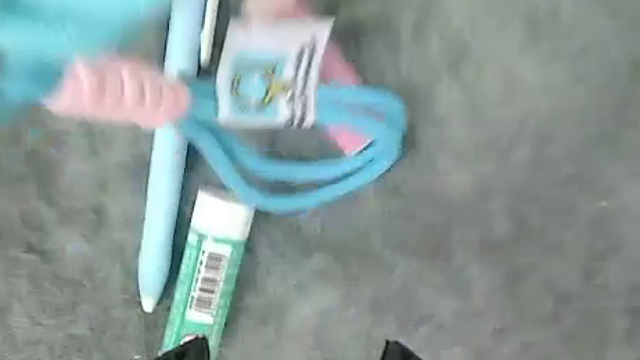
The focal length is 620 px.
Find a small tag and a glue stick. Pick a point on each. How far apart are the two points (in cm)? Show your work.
Small tag: pixel (263, 74), depth ~ 20.8 cm
Glue stick: pixel (202, 276), depth ~ 22.6 cm
Gap in the image plane ~ 7.1 cm
Depth gap = 22.6 - 20.8 = 1.8 cm
Total distance = sqrt(gap in the image plane**2 + depth gap**2) = sqrt(7.1**2 + 1.8**2) = 7.3 cm
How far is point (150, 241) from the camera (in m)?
0.220
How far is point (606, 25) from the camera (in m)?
0.217
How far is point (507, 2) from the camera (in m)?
0.214
